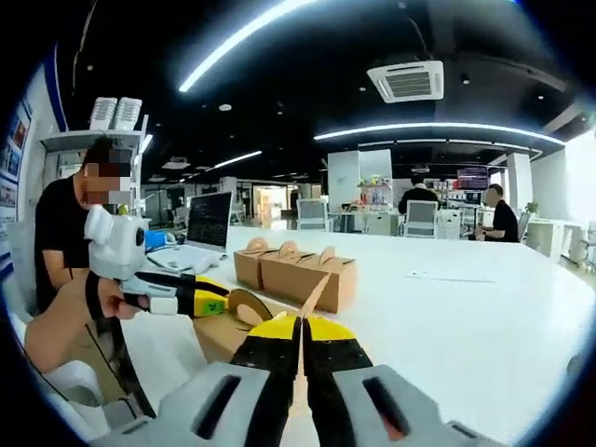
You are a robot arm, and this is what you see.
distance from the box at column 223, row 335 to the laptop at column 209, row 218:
72 centimeters
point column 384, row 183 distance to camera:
372 centimeters
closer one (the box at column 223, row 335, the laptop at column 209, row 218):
The box
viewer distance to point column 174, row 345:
21 centimeters
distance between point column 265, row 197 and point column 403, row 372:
535 centimeters
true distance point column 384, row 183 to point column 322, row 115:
184 centimeters
